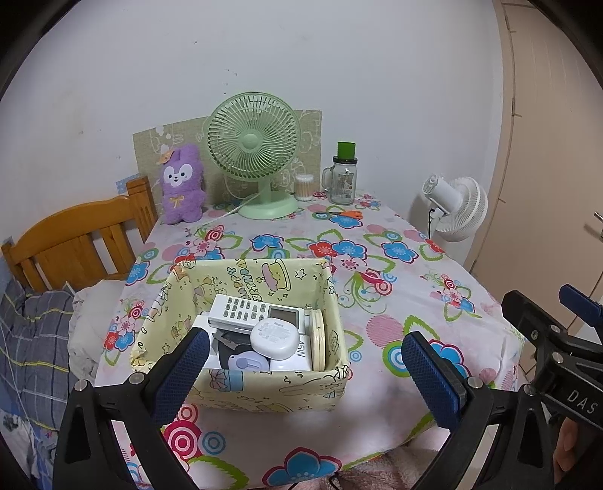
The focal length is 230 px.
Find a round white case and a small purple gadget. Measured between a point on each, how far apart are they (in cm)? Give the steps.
Round white case: at (273, 338), depth ≈ 23.2 cm
Small purple gadget: at (249, 364), depth ≈ 22.7 cm
Gap in the image plane ≈ 4.0 cm
Depth gap = 23.2 − 22.7 = 0.5 cm
Straight-line distance = √(gap in the image plane² + depth gap²) = √(4.0² + 0.5²) = 4.0 cm
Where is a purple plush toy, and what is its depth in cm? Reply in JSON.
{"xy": [183, 185], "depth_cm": 53.8}
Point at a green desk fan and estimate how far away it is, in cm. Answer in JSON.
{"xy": [253, 151], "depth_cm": 44.6}
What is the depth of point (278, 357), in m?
0.227
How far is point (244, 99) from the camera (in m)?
0.387
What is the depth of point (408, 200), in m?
0.904
